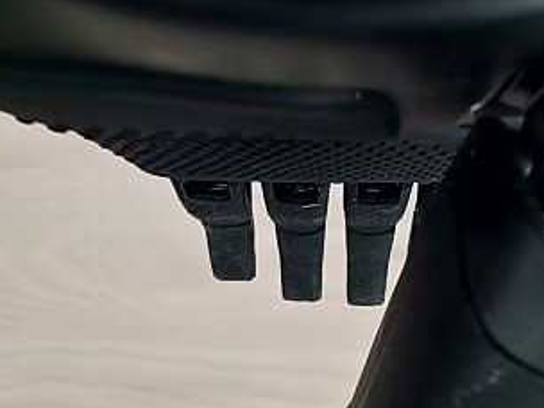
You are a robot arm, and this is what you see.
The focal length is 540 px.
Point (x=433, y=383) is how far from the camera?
Around 5.9 cm.
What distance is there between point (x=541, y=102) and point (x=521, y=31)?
Around 0.9 cm.
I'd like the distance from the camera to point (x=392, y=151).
Around 8.2 cm.
